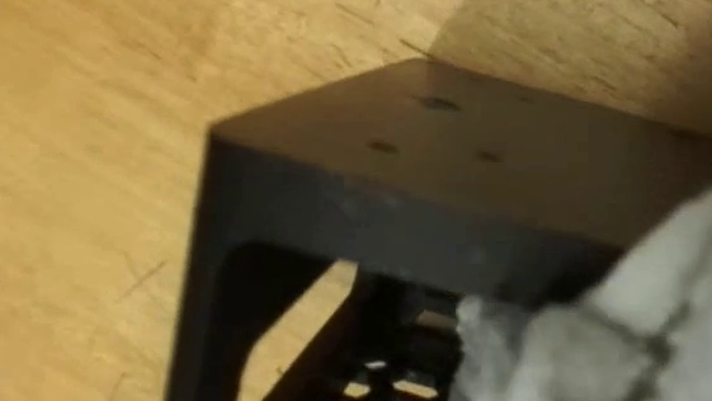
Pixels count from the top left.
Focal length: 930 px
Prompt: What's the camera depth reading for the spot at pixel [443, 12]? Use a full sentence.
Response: The camera sees the spot at pixel [443, 12] at a depth of 23.7 centimeters.

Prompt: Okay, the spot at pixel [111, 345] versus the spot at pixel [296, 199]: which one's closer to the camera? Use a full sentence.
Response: Of the spot at pixel [111, 345] and the spot at pixel [296, 199], the one in front from the camera's view is the spot at pixel [296, 199].

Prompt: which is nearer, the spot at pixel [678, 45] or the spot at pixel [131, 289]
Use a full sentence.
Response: Of the spot at pixel [678, 45] and the spot at pixel [131, 289], the camera is closer to the spot at pixel [678, 45].

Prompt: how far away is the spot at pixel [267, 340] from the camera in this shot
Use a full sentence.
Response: Along the camera's viewing axis, the spot at pixel [267, 340] is 27.0 centimeters out.

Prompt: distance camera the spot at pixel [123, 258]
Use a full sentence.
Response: The z-distance from the camera to the spot at pixel [123, 258] is 27.8 centimeters.

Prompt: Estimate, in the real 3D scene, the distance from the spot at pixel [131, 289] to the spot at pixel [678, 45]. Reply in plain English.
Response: Straight-line distance, the spot at pixel [131, 289] to the spot at pixel [678, 45]: 16.6 centimeters.

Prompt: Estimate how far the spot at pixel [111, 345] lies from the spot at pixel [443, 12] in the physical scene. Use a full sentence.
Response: The segment joining the spot at pixel [443, 12] and the spot at pixel [111, 345] has a length of 13.8 centimeters.

